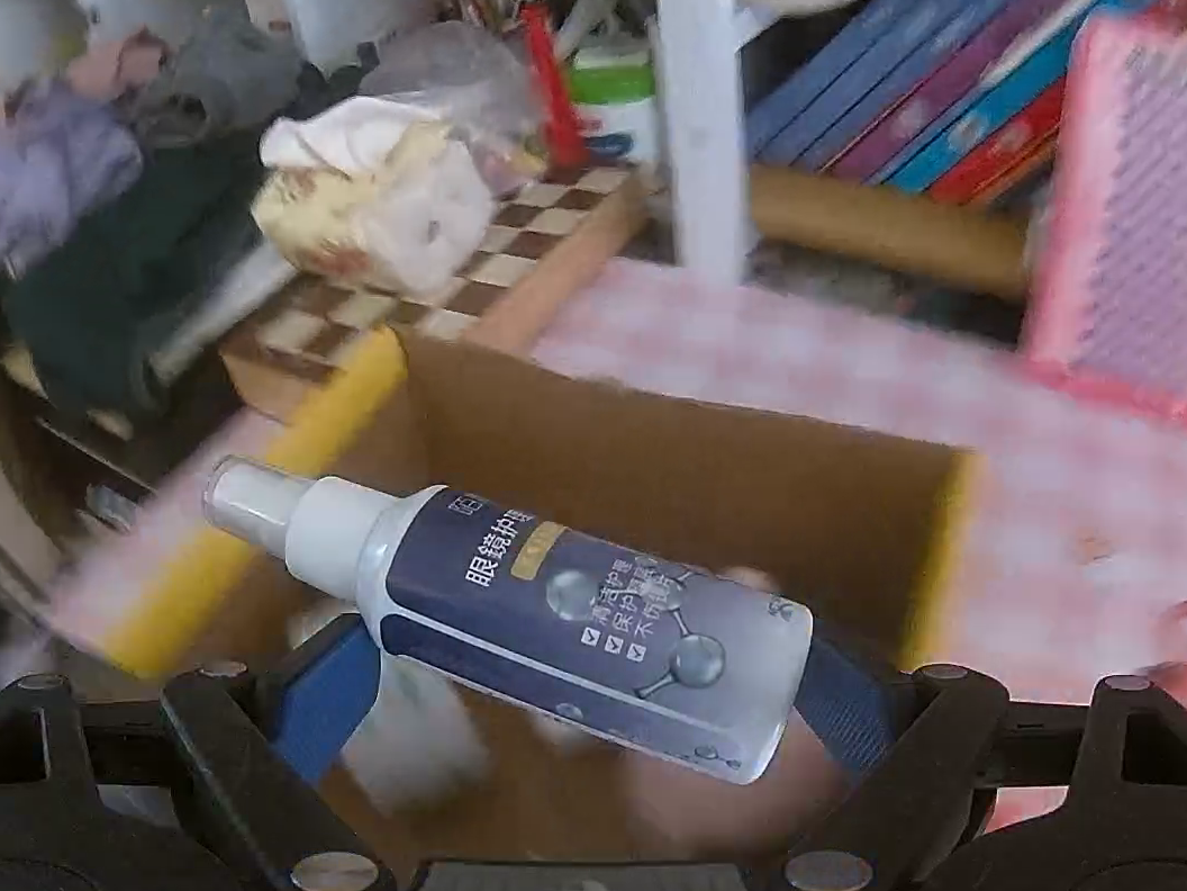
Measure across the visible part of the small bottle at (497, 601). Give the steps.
Real span ≈ 2.8 cm
Edge pixels: (469, 684), (528, 513)
Span in pixels = √((528 − 469)² + (684 − 513)²) = 181 px
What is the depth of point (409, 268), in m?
0.465
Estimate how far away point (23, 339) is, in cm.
52.0
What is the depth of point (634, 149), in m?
0.591
